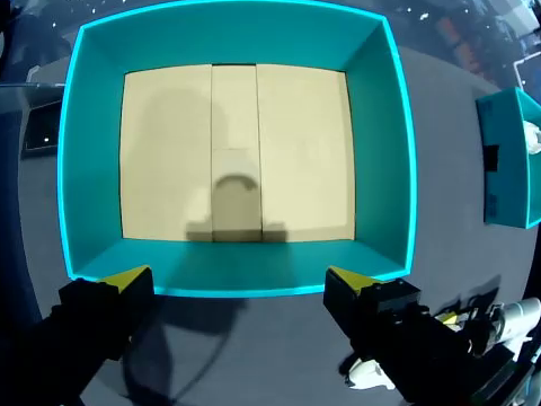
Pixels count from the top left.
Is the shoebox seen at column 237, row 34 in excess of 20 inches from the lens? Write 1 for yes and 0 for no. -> 0
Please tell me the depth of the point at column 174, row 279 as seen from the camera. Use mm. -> About 214 millimetres
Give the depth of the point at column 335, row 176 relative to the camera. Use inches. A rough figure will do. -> About 14 inches
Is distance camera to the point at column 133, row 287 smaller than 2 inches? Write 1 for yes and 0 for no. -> 0
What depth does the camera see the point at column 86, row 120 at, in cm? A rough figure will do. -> About 21 centimetres
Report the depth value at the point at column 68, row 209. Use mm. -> About 185 millimetres
